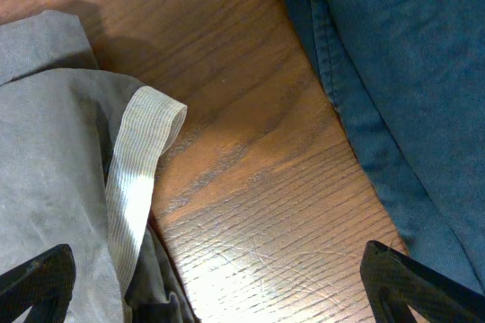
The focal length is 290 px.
Ignoring sideways offset, the navy garment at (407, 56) is ahead of the fingertips along the gripper's axis by 0.09 m.
To line up with the navy garment, the gripper must shift right.
In the eye-in-hand camera, the up/down gap between the gripper's aim and the navy garment is 0.06 m up.
